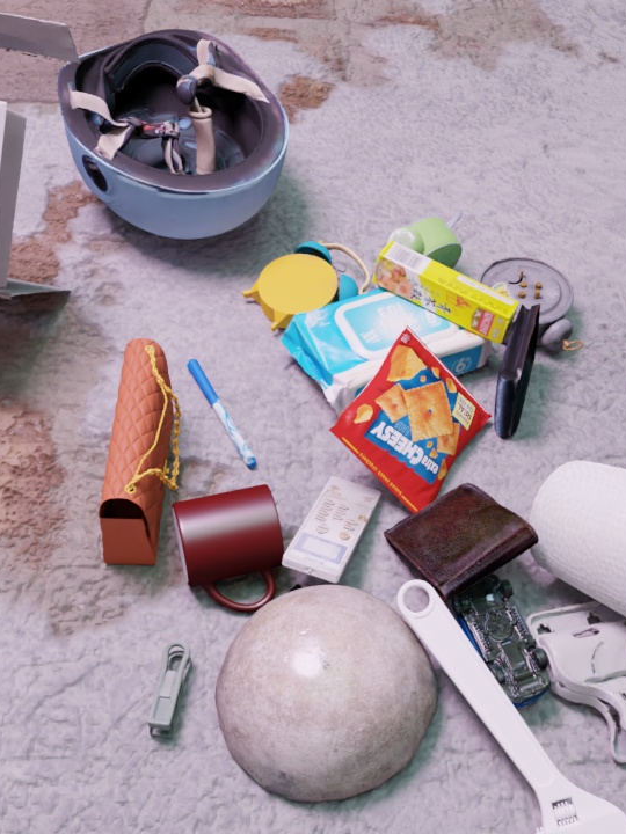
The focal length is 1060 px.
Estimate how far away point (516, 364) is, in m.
1.049
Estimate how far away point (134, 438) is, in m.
0.910
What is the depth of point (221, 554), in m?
0.880
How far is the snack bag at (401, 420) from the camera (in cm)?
100.9
